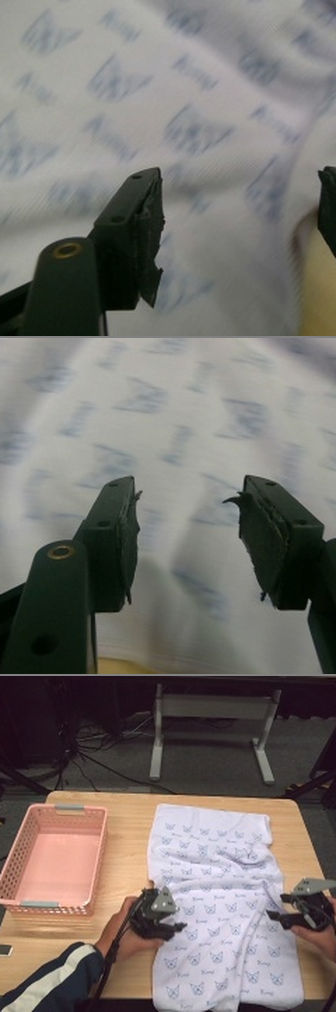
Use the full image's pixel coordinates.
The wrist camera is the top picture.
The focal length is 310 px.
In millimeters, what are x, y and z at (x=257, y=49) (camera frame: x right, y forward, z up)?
(53, 176, 71)

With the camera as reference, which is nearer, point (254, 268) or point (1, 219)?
point (254, 268)

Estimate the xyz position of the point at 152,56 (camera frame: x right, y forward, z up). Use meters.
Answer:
(-0.009, 0.185, 0.066)

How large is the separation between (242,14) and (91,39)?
0.093 metres

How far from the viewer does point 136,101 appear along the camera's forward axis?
177mm

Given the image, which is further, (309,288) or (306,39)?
(306,39)

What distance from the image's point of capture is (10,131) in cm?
18.0

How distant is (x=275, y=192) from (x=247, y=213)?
0.70 inches

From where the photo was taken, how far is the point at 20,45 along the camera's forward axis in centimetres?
20.0

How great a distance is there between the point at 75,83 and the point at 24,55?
3.8 cm

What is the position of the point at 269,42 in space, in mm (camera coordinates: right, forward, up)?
(60, 174, 75)

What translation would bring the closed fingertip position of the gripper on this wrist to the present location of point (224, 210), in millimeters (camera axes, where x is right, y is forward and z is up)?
(2, 39, -15)

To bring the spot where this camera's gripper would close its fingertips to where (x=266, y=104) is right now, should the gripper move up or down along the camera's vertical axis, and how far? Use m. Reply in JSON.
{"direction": "up", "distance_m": 0.043}

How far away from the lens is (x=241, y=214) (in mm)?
146

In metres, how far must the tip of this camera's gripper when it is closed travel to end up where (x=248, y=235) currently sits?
0.040

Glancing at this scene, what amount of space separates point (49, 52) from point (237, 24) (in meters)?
0.115

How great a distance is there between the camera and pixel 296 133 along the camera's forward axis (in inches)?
6.23

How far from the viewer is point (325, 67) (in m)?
0.165

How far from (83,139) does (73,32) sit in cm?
7.3

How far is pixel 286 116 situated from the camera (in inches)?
6.44

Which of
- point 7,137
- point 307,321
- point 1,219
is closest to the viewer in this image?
point 307,321

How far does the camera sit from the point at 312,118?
0.522 feet

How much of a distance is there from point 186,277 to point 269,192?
5.8 cm

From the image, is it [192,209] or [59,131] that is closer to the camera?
[192,209]

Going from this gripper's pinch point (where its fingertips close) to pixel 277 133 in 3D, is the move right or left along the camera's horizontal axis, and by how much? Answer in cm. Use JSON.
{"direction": "right", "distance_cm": 3.3}

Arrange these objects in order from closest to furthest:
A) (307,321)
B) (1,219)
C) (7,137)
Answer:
(307,321) < (1,219) < (7,137)

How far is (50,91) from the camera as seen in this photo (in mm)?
187
